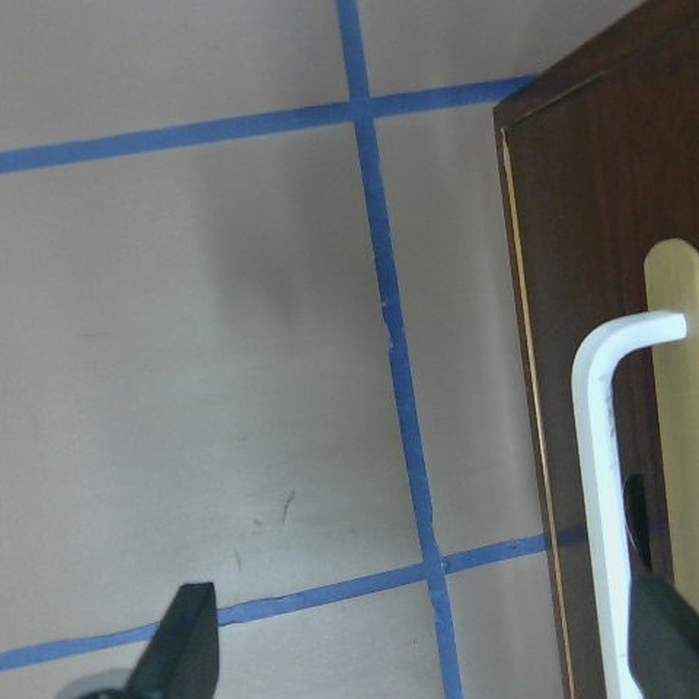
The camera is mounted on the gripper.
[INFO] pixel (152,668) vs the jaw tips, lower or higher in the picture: lower
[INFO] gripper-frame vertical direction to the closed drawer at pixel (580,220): up
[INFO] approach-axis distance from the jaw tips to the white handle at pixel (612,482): 51 millimetres
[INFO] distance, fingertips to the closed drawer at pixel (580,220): 163 millimetres
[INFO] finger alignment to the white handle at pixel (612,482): 63 millimetres to the right, then 11 millimetres up
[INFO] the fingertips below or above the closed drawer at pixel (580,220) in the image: below
